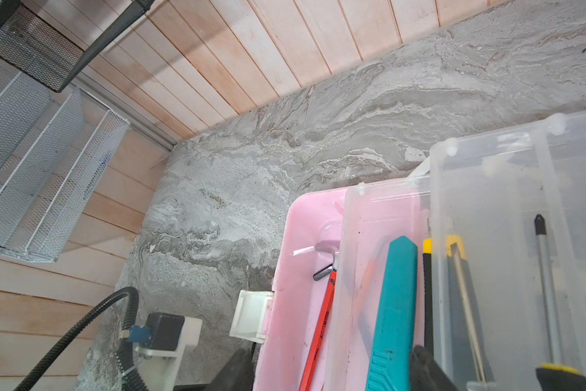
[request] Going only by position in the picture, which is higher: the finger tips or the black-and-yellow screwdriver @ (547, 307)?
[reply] In the picture, the black-and-yellow screwdriver @ (547, 307) appears higher than the finger tips.
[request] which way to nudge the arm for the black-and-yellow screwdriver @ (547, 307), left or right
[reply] It's right for the black-and-yellow screwdriver @ (547, 307).
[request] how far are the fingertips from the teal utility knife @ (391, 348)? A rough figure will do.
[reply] 11cm, roughly.
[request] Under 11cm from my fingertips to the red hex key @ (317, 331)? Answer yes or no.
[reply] No.
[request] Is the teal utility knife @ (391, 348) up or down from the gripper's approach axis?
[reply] Move down.
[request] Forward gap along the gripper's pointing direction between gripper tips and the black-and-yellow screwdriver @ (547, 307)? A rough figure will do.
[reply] The black-and-yellow screwdriver @ (547, 307) is 4cm ahead.
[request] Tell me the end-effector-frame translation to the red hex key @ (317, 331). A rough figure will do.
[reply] The gripper should go 1cm left, 16cm down and 15cm forward.
